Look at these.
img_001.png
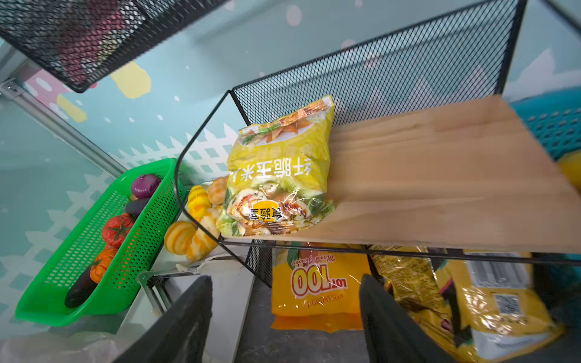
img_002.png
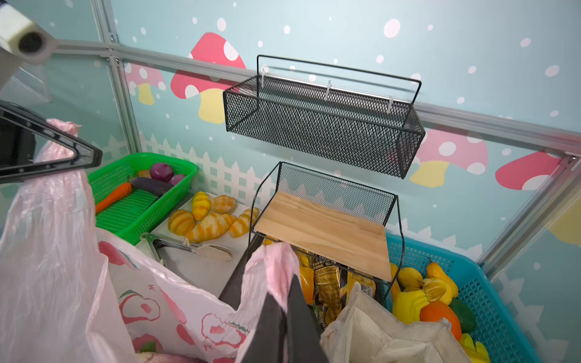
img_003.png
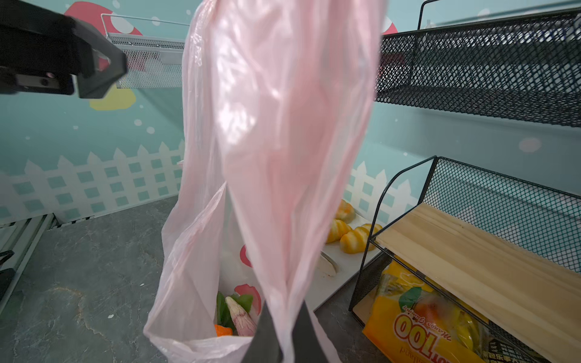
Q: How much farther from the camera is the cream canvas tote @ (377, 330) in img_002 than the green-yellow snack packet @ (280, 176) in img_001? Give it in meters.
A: 0.066 metres
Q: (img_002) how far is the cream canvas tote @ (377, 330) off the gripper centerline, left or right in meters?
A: Right: 0.115 metres
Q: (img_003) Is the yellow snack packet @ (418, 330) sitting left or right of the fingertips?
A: Right
